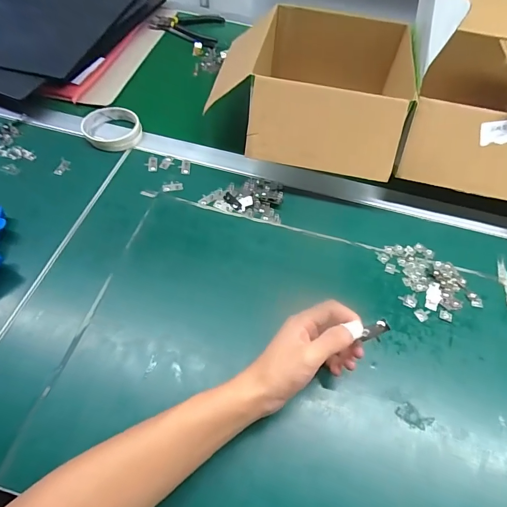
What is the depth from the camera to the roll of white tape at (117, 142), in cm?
59.5
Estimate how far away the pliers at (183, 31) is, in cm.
80.1
